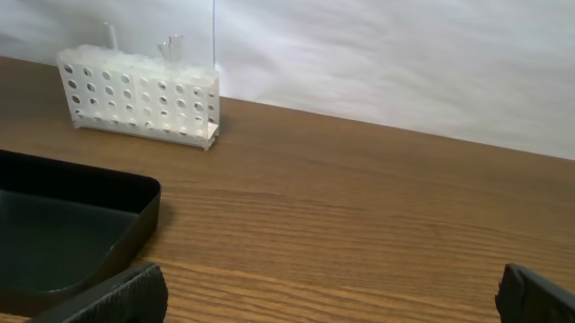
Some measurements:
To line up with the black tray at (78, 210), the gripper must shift left.
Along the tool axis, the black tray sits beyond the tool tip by 194 mm.
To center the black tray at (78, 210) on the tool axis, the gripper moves 244 mm left and 107 mm down.
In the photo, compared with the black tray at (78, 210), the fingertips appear lower.
